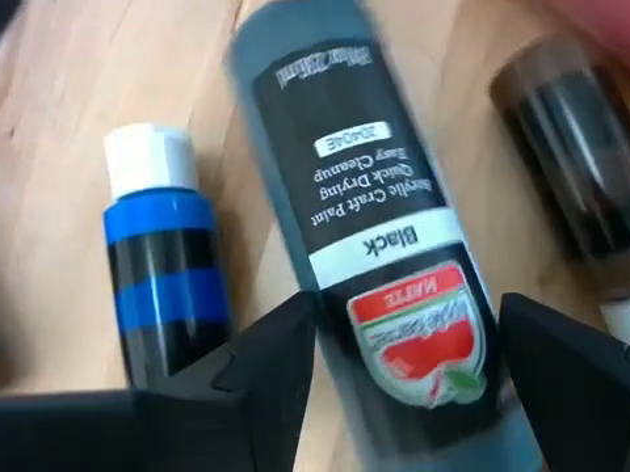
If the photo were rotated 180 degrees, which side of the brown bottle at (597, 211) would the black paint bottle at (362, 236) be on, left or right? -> right
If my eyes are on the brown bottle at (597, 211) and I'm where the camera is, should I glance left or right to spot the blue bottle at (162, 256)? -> left
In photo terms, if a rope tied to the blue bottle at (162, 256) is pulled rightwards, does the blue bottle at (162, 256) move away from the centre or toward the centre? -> toward the centre
